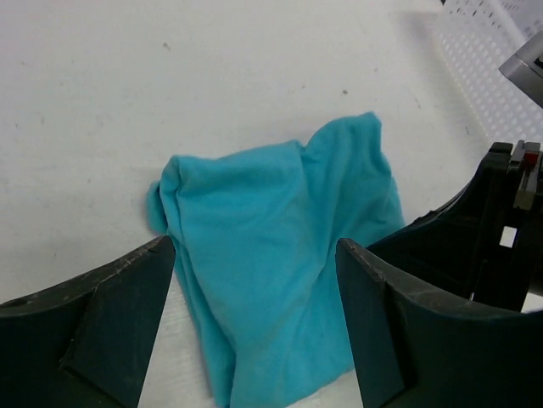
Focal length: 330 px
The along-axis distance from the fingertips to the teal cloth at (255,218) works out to 76 mm.
